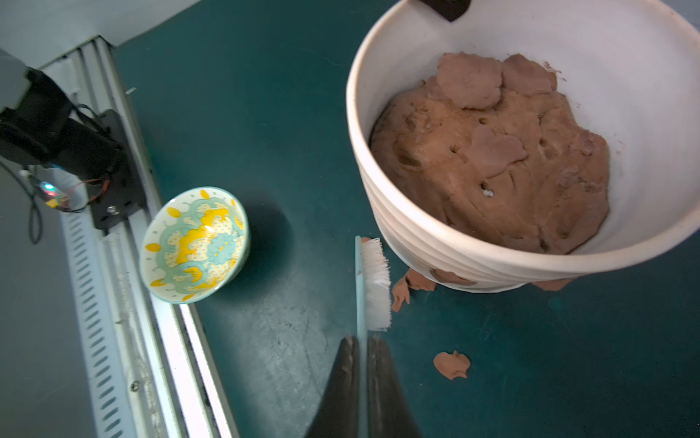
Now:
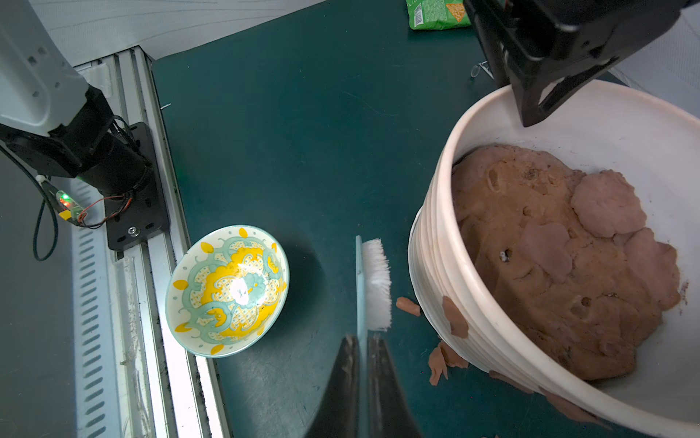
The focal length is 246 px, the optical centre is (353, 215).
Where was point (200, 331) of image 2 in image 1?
[175, 285]
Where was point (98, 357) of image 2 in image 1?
[98, 321]
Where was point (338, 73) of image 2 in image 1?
[295, 31]
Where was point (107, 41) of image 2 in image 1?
[68, 36]
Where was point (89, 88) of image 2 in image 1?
[33, 71]
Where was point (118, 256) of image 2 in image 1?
[104, 234]
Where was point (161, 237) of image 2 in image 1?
[140, 212]
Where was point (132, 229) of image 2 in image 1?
[112, 208]
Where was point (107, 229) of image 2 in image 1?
[91, 211]
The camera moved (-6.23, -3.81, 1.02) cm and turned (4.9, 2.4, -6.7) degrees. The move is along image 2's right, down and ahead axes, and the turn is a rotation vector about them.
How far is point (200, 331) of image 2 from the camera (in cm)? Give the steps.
In image 1: (175, 285)
Lens distortion: small, but non-square pixels can throw off triangulation
Estimated depth ~ 24.6 cm
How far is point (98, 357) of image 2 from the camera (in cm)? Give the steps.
In image 1: (98, 321)
Lens distortion: small, but non-square pixels can throw off triangulation
Estimated depth ~ 27.5 cm
